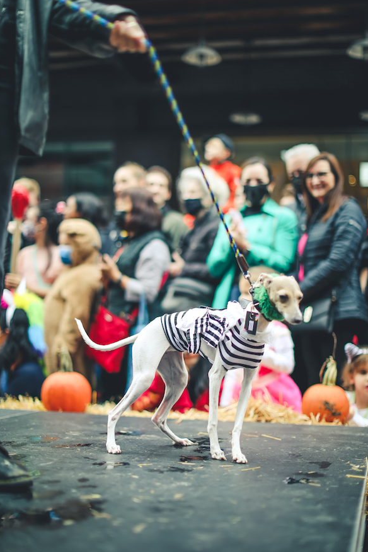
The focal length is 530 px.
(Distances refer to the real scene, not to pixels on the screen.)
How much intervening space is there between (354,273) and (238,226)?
0.93 meters

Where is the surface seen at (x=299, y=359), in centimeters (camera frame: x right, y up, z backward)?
(89, -65, -414)

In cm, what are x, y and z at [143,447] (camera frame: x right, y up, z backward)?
(-18, -79, -246)

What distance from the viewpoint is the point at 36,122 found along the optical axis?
2.12 metres

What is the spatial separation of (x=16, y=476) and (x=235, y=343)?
3.14 ft

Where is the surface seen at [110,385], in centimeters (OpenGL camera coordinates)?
(-62, -93, -449)

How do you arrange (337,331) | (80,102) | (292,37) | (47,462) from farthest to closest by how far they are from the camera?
(80,102) → (292,37) → (337,331) → (47,462)

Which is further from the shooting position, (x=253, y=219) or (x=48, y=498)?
(x=253, y=219)

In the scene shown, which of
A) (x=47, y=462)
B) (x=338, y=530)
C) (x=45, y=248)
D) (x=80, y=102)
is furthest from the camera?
(x=80, y=102)

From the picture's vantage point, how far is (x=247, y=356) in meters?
2.19

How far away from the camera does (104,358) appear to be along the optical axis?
4180 millimetres

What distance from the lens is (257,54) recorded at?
27.6 feet

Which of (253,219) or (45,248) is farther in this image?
(45,248)

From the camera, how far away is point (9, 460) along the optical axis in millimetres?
1790

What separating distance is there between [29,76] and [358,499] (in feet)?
6.27

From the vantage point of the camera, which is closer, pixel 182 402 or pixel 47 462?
pixel 47 462

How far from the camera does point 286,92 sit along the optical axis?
8.65 m

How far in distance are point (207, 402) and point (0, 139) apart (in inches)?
102

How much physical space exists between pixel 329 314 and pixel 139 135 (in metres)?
6.42

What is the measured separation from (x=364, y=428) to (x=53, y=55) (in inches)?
314

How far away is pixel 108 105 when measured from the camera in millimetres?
9534

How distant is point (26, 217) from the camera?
19.6 ft

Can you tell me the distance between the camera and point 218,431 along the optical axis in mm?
2984
